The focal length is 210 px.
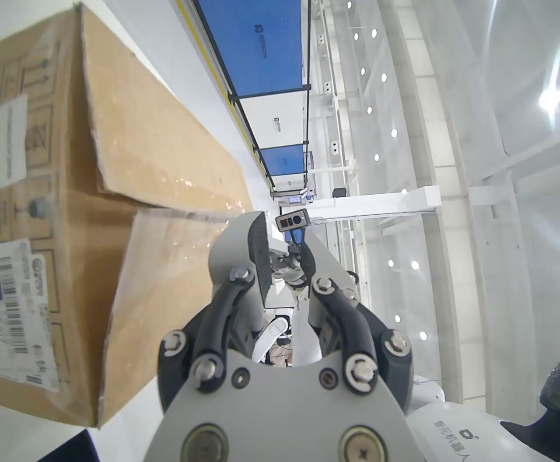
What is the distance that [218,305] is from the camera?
0.08m

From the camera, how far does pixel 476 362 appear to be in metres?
3.71

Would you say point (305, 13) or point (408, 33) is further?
point (408, 33)

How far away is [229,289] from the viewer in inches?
3.40

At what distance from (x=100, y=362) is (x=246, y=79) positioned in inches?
125.38

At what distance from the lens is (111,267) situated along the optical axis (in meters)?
0.12

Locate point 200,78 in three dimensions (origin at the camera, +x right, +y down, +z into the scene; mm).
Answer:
(-846, -1517, 2001)

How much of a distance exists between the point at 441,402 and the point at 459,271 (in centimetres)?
486.2

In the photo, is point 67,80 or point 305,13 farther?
point 305,13

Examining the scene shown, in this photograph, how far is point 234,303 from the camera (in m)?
0.08

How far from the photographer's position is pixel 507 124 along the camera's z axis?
3047 mm

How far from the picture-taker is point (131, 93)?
0.13 metres

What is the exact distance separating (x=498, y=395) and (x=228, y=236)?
18.780ft

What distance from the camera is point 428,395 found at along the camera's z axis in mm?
417

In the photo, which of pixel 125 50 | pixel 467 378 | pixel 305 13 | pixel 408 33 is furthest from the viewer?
pixel 408 33

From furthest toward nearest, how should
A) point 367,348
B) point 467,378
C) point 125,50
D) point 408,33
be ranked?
point 408,33 > point 467,378 > point 125,50 > point 367,348

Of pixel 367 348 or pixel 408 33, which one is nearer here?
pixel 367 348

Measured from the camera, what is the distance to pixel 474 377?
3673 millimetres

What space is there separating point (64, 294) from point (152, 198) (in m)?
0.07

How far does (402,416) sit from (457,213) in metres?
5.36

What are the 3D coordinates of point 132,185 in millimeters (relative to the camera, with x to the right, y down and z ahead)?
(-83, -25, 111)

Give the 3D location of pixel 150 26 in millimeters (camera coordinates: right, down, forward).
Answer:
(-892, -1344, 1255)

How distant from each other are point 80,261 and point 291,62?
3002 millimetres
